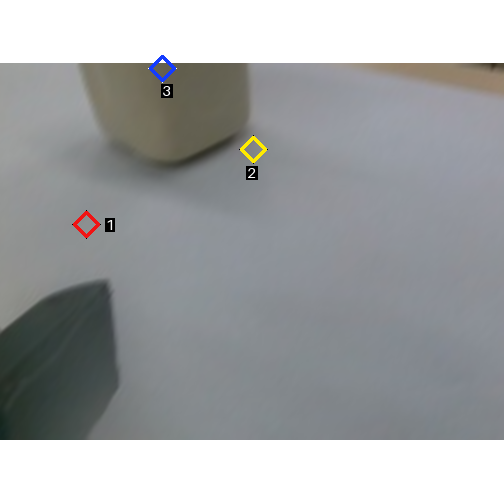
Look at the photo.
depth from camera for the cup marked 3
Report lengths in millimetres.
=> 264
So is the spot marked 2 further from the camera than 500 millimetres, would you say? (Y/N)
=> N
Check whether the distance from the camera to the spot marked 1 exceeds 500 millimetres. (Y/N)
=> N
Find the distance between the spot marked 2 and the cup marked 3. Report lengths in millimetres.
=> 78
